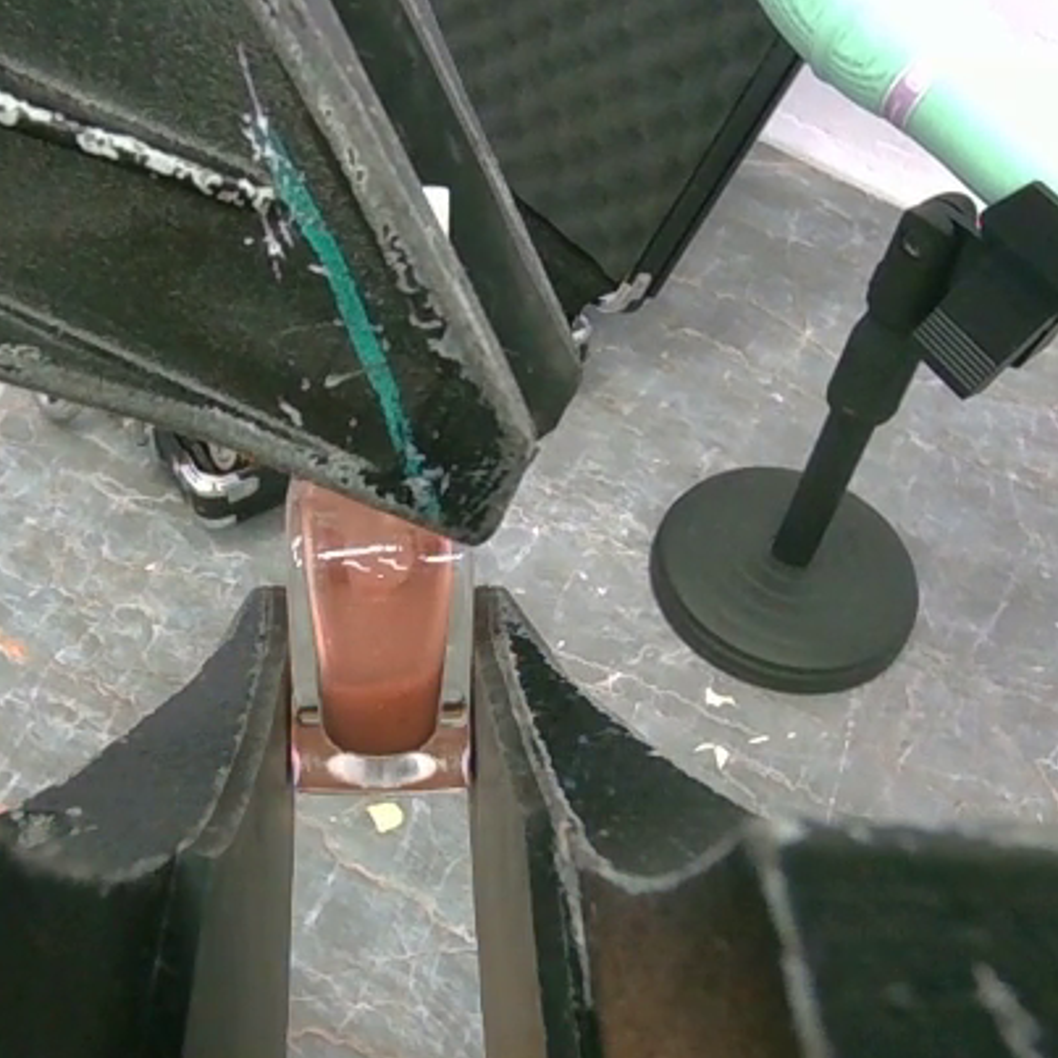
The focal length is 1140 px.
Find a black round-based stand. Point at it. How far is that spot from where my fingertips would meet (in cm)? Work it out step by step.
Where the fingertips would meet: at (389, 609), depth ≈ 15.0 cm
Black round-based stand: at (804, 628), depth ≈ 45.1 cm
Forward = object depth - fingertip depth = 45.1 - 15.0 = 30.1 cm
Right of the fingertips ≈ 16.2 cm
Down from the fingertips ≈ 4.2 cm
Straight-line distance = √(forward² + right² + down²) = √(30.1² + 16.2² + 4.2²) = 34.4 cm
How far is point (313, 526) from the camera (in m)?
0.119
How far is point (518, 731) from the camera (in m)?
0.097
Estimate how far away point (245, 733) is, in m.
0.096
